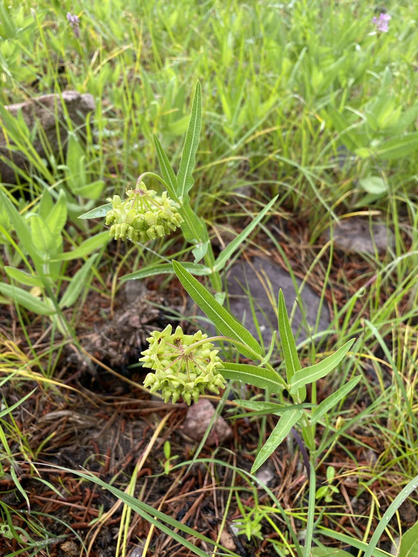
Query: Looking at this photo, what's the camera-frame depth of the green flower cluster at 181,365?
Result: 30.9 centimeters or so.
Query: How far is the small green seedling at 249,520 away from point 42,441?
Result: Somewhere around 19.2 centimeters.
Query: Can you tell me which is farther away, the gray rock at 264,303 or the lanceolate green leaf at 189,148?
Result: The gray rock is the more distant one.
